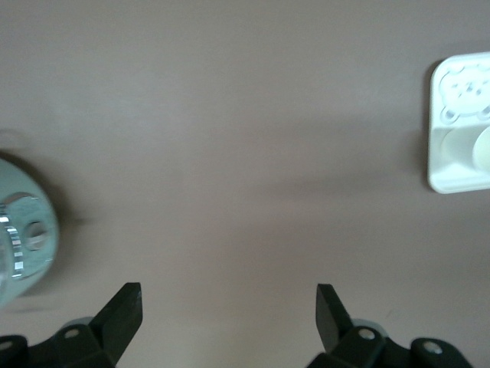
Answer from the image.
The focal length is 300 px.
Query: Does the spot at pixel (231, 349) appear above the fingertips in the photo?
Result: no
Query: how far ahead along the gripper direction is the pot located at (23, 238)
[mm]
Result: 231 millimetres
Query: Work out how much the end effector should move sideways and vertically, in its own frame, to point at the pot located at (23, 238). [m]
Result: left: 0.293 metres / down: 0.028 metres
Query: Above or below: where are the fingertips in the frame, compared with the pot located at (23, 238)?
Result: below
